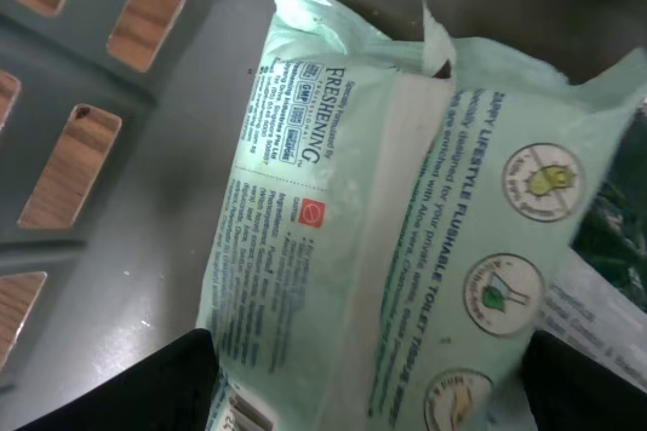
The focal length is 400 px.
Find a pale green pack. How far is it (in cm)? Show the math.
Location: (370, 344)
Endpoints: (225, 205), (555, 264)
Span in pixels = √((555 − 225)² + (264 − 205)²) = 335 px
Real span ≈ 6.8 cm
Depth = focal length × real span ÷ span in pixels = 400 × 6.8 ÷ 335 = 8.1 cm
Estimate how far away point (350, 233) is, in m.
0.08
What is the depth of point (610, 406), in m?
0.06
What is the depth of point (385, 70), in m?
0.08
